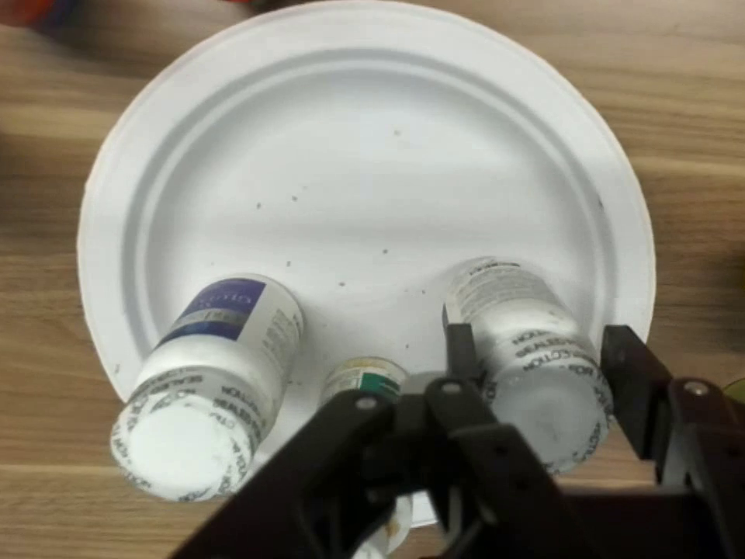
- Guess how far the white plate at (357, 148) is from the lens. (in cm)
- about 22 centimeters
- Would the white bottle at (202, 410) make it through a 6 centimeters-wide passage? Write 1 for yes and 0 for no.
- 1
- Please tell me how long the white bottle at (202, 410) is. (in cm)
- about 9 centimeters
